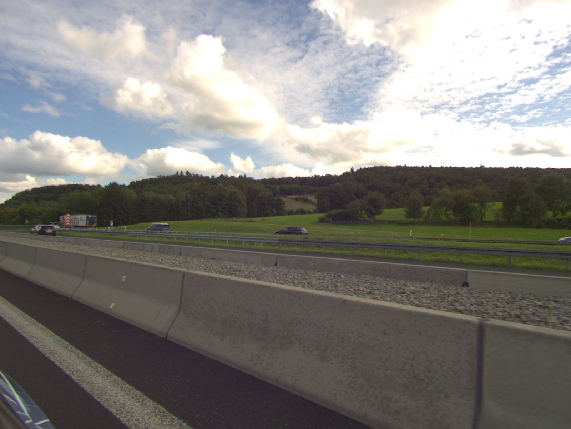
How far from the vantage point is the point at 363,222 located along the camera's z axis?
74091 millimetres

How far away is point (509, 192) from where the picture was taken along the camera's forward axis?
69971mm

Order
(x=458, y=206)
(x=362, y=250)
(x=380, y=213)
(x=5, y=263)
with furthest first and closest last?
(x=380, y=213), (x=458, y=206), (x=362, y=250), (x=5, y=263)

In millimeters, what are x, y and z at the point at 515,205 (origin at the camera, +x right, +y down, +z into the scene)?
(43983, -1606, 66823)

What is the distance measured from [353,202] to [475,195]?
24.6m

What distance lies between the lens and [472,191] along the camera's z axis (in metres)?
73.6

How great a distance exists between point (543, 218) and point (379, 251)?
195 feet

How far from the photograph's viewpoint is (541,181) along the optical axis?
233ft

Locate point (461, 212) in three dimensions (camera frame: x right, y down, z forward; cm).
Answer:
(3647, -39, 7240)

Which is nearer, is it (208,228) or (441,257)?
(441,257)

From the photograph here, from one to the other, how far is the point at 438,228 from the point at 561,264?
50.9 meters

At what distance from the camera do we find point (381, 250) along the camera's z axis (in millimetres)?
22995

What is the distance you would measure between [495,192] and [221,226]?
187 ft

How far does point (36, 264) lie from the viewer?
29.9 ft

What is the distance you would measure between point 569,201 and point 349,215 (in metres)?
42.2

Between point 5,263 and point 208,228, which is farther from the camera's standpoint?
point 208,228

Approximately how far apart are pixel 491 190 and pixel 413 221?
55.7ft

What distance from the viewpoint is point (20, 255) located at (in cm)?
1019

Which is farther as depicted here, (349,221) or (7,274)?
(349,221)

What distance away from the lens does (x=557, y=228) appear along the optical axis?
64.6 metres

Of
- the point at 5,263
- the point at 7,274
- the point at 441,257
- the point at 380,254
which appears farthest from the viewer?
the point at 380,254

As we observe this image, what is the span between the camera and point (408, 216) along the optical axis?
75.5 m

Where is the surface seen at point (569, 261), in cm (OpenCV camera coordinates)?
(1129, 181, 1382)
